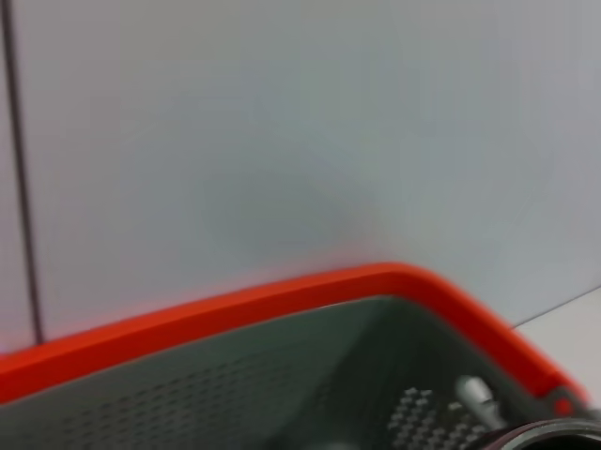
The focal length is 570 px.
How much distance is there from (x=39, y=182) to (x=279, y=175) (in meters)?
0.116

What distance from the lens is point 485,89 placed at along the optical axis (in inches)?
13.78

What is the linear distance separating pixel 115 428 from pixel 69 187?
160 mm

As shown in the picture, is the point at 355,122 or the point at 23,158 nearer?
the point at 23,158

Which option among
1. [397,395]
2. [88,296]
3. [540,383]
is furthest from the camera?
[397,395]

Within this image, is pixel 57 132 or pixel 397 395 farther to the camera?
pixel 397 395

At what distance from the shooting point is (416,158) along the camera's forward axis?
0.353 m

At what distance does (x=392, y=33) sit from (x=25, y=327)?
0.726 ft

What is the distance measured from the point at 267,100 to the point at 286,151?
3.3cm

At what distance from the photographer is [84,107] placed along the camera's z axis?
21.8cm

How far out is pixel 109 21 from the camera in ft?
0.675

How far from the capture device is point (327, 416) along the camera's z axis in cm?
45.1

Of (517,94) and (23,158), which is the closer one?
(23,158)

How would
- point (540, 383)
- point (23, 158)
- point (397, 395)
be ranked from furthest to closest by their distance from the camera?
point (397, 395) > point (540, 383) > point (23, 158)

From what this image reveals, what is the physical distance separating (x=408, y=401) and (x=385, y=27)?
264 millimetres

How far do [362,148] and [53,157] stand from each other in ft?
0.537

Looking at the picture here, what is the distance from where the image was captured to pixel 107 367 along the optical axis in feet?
0.959

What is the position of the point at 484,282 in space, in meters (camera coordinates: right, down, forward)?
(0.175, 0.050, 0.531)

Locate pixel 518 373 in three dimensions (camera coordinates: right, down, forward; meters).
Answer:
(0.134, 0.087, 0.344)

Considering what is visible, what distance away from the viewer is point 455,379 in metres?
0.379

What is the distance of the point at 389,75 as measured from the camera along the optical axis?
0.297 m

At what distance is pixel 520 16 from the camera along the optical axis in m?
0.327

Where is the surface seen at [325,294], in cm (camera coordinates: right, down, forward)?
(2.0, 4.2, 36.0)
